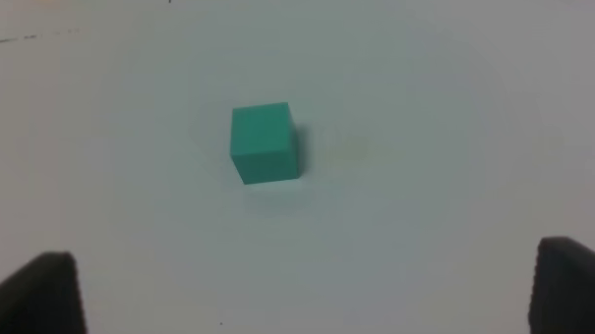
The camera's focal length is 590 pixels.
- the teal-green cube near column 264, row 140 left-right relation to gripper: Left
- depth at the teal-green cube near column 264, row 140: 0.408 meters
